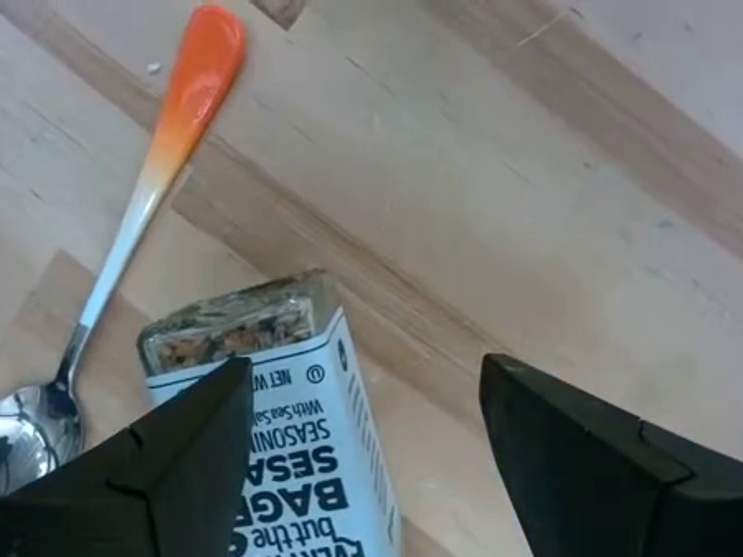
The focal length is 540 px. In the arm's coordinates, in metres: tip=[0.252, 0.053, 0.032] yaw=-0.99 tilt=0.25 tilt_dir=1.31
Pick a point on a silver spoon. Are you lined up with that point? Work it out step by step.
Silver spoon: at (23, 440)
Going straight down, the gripper lands at: (391, 334)
Gap right in the image ≈ -0.104 m
Gap up in the image ≈ -0.031 m
Image right, in the arm's axes = (cos(yaw), sin(yaw)) = (cos(-0.99), sin(-0.99)) = (0.549, -0.836)
Image up, in the arm's axes = (-sin(yaw), cos(yaw)) = (0.836, 0.549)
Move = gap right * image right + gap up * image up = -0.104 * (0.549, -0.836) + (-0.031) * (0.836, 0.549) = (-0.083, 0.070) m
Target = tip + move = (0.252, 0.053) + (-0.083, 0.070) = (0.169, 0.123) m
Length of the move = sqrt((-0.083)^2 + 0.070^2) = 0.109 m
Lined up (within 0.02 m)? 0.109 >= 0.02, so no
